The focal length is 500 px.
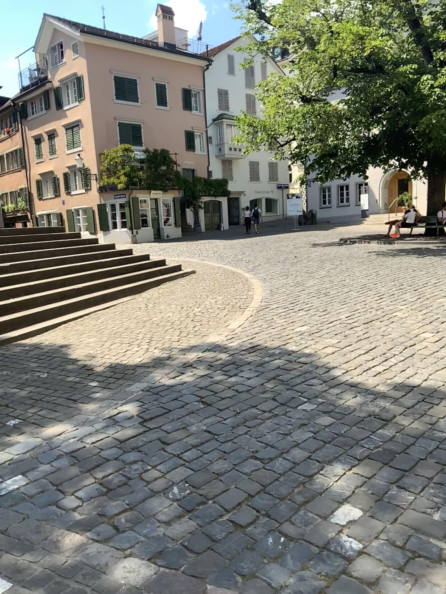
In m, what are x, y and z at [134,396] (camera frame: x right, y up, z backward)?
(-0.74, -0.84, -4.10)

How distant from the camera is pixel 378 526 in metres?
2.30

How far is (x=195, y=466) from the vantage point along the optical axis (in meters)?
2.93

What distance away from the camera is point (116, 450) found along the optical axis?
318 centimetres

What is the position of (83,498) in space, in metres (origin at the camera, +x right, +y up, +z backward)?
(-0.75, -1.09, -2.65)

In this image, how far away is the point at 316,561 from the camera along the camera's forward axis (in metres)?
2.11

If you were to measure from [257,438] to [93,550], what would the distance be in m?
1.30

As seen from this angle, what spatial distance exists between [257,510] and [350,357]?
2.49 metres

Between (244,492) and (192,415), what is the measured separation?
107cm

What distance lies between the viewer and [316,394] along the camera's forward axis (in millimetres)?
3893

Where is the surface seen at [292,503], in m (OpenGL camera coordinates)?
(0.35, -1.06, -2.51)

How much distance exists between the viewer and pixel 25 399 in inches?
166

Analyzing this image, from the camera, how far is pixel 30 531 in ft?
7.84

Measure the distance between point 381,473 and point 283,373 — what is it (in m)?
1.72

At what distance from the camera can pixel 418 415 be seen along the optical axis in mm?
3418

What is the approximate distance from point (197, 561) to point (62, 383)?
2790 millimetres

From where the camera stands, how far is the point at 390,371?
14.0ft
